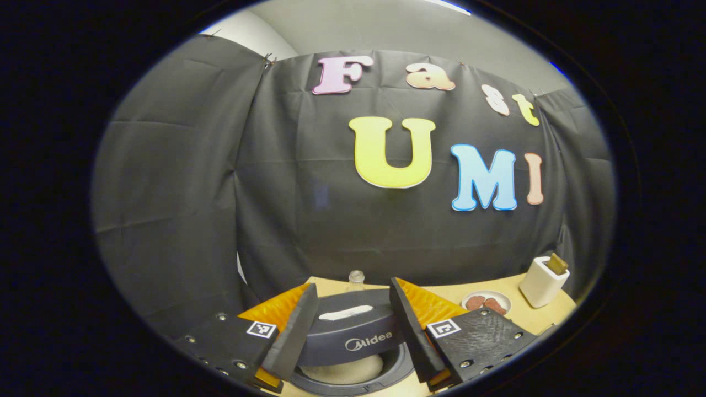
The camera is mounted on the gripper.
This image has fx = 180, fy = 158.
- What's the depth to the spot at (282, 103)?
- 27.8 in
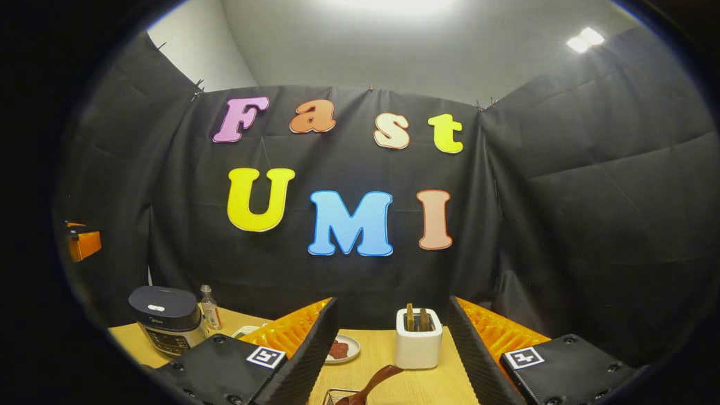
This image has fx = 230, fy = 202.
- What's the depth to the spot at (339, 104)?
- 43.6 in
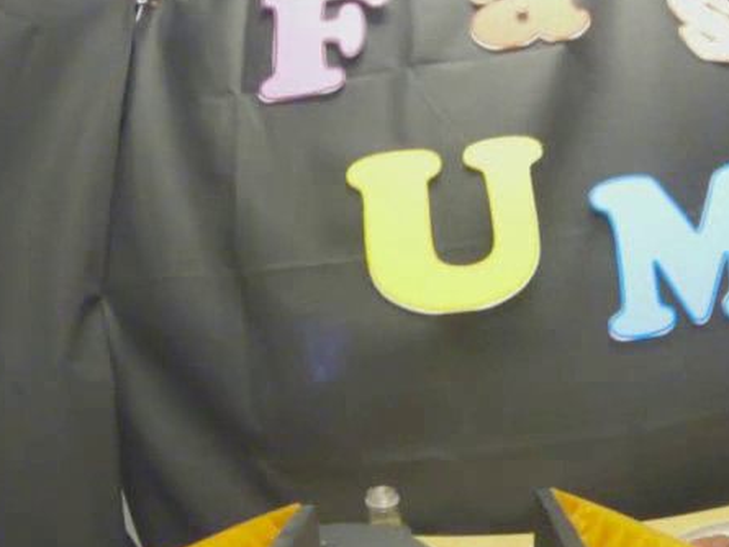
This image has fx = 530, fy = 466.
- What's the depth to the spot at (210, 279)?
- 38.4 in
